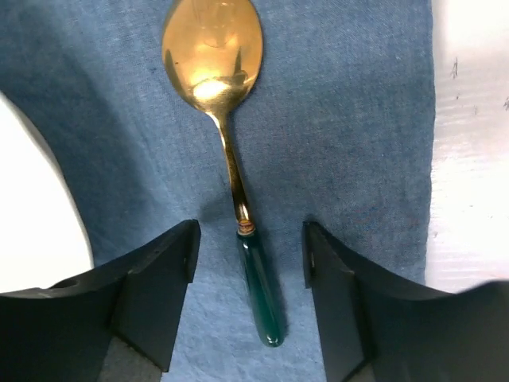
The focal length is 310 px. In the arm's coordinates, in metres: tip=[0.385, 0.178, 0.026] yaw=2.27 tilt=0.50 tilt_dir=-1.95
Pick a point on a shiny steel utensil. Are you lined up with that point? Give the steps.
Shiny steel utensil: at (212, 43)
Going straight down, the gripper lands at: (249, 228)
Error right in the image ≈ -0.013 m
Error up in the image ≈ 0.080 m
Image right, in the arm's axes = (cos(yaw), sin(yaw)) = (cos(2.27), sin(2.27)) = (-0.644, 0.765)
Image up, in the arm's axes = (-sin(yaw), cos(yaw)) = (-0.765, -0.644)
Move = error right × image right + error up × image up = -0.013 × (-0.644, 0.765) + 0.080 × (-0.765, -0.644) = (-0.053, -0.061) m
Target = tip + move = (0.385, 0.178) + (-0.053, -0.061) = (0.332, 0.117) m
Distance to move = √((-0.053)² + (-0.061)²) = 0.081 m
Lined up (within 0.02 m)? 0.081 ≥ 0.02, so no
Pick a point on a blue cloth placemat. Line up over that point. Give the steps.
Blue cloth placemat: at (335, 121)
Going straight down, the gripper lands at: (249, 228)
Error right in the image ≈ 0.035 m
Error up in the image ≈ 0.052 m
Image right, in the arm's axes = (cos(yaw), sin(yaw)) = (cos(2.27), sin(2.27)) = (-0.644, 0.765)
Image up, in the arm's axes = (-sin(yaw), cos(yaw)) = (-0.765, -0.644)
Move = error right × image right + error up × image up = 0.035 × (-0.644, 0.765) + 0.052 × (-0.765, -0.644) = (-0.062, -0.007) m
Target = tip + move = (0.385, 0.178) + (-0.062, -0.007) = (0.323, 0.171) m
Distance to move = √((-0.062)² + (-0.007)²) = 0.062 m
Lined up to begin with (within 0.02 m)? 0.062 ≥ 0.02, so no
